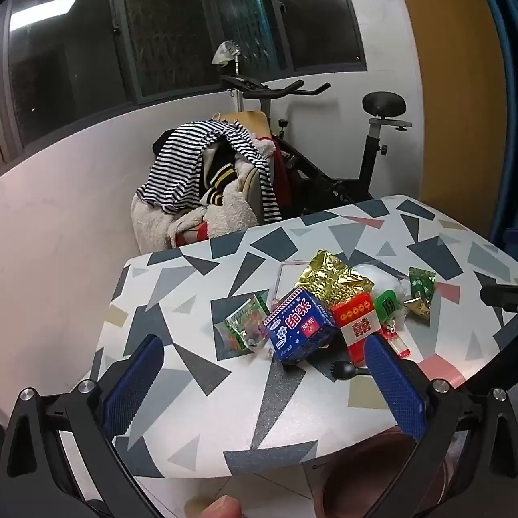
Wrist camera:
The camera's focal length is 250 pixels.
Please say whether the wrapper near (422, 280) appears left or right of the blue box near (299, 325) in the photo.
right
Can you tell me if the blue box near (299, 325) is narrow enough for a gripper that opens to 14 cm? Reply YES or NO.
YES
